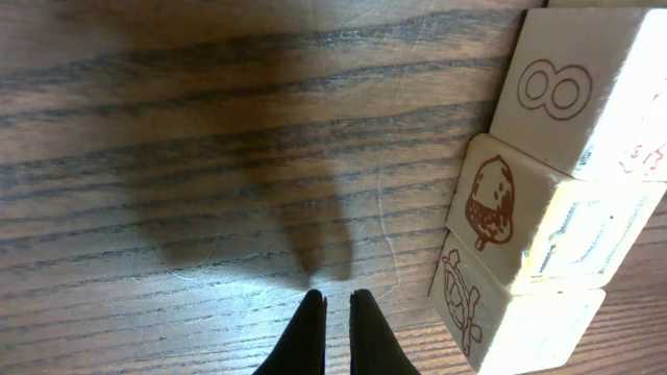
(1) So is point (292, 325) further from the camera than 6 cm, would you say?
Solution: Yes.
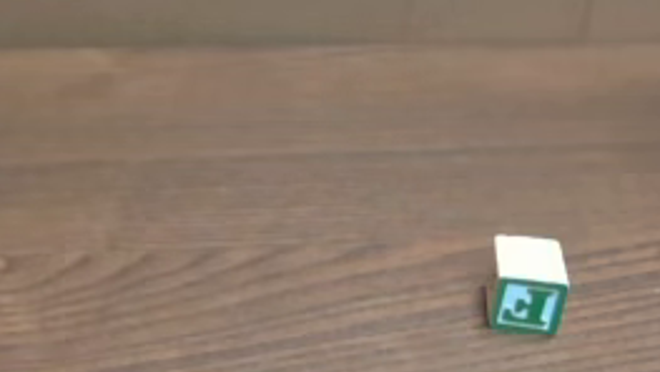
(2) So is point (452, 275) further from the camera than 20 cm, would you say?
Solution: Yes.
